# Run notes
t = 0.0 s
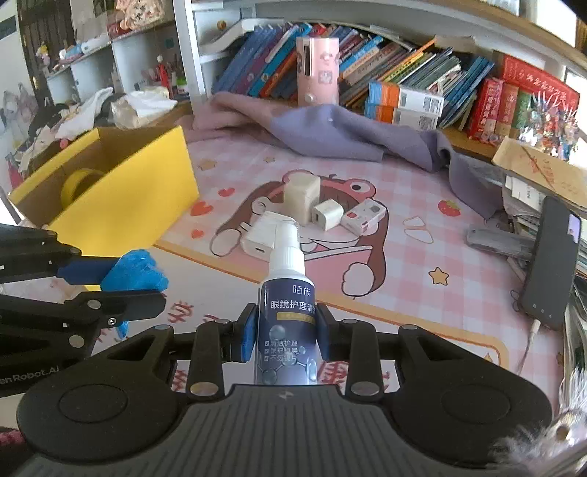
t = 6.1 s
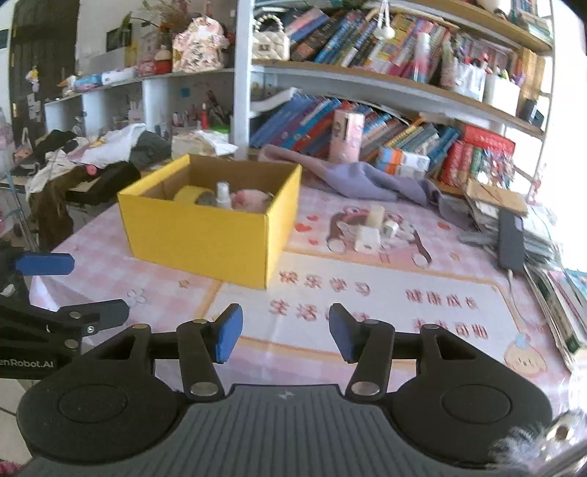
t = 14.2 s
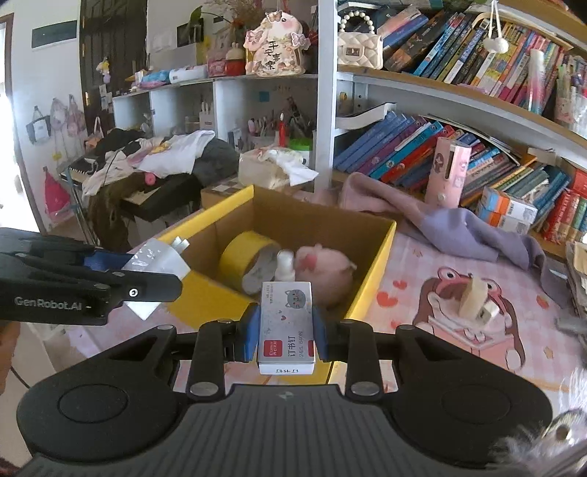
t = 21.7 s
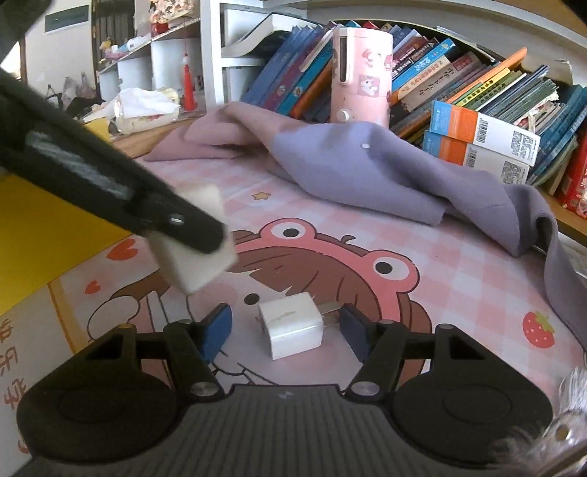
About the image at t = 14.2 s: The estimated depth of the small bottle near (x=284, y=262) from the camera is 0.281 m.
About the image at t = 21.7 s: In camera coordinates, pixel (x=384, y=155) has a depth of 0.259 m.
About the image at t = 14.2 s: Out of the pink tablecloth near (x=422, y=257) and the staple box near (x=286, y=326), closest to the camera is the staple box.
